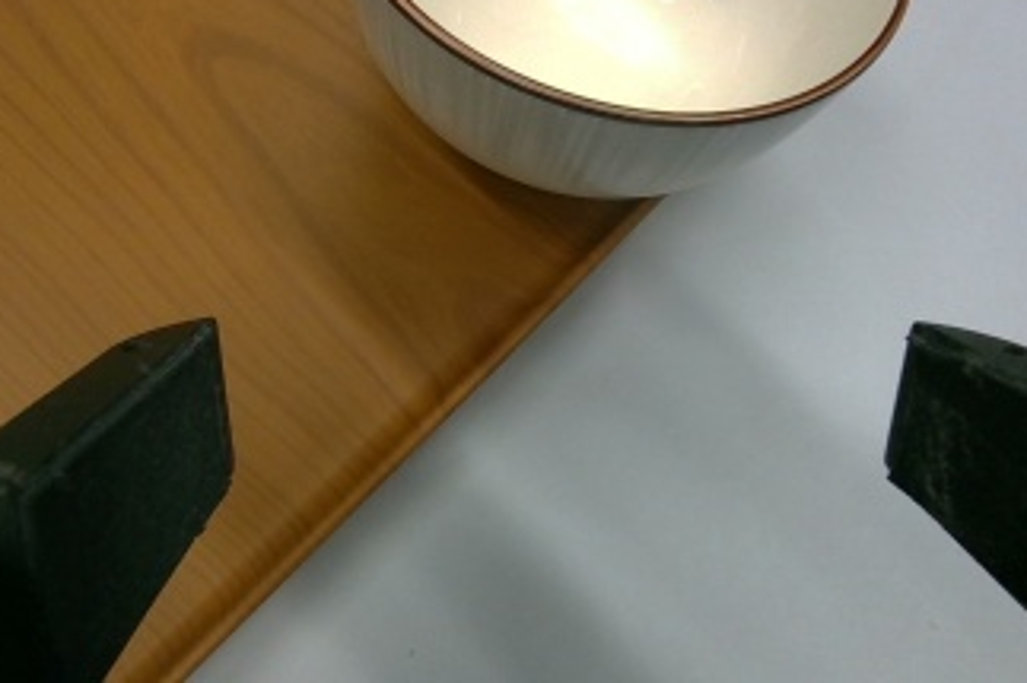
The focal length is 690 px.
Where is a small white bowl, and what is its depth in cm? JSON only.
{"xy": [608, 52], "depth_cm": 19.2}
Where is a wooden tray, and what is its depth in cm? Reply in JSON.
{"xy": [131, 157], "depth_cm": 16.4}
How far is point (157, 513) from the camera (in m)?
0.07
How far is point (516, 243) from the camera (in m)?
0.17
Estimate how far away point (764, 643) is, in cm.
15.0
